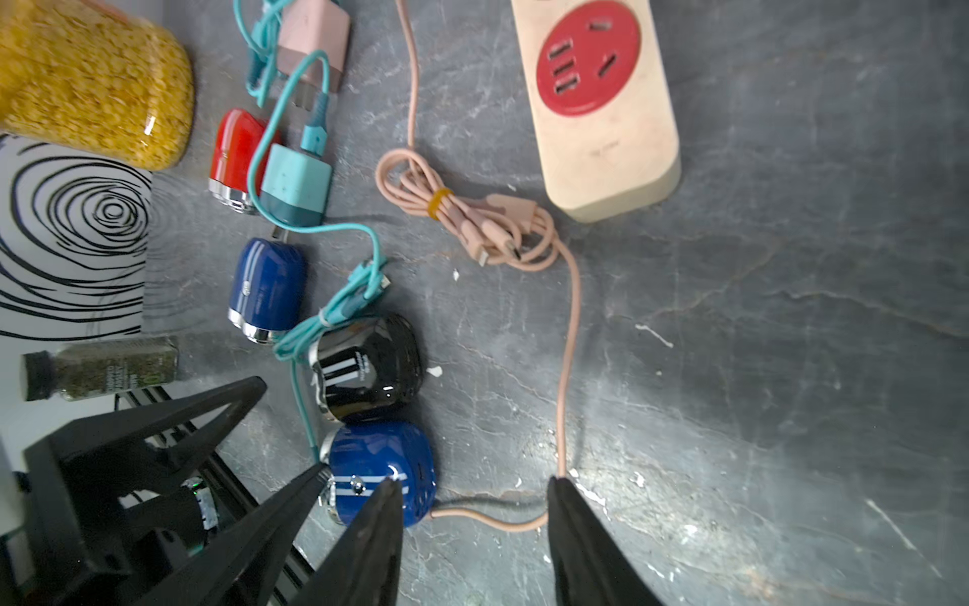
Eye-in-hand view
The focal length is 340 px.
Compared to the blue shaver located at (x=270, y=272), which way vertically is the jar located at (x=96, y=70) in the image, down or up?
up

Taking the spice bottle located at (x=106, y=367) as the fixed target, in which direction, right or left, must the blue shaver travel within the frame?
left

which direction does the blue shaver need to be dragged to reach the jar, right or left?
left

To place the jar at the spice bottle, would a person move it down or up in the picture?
down

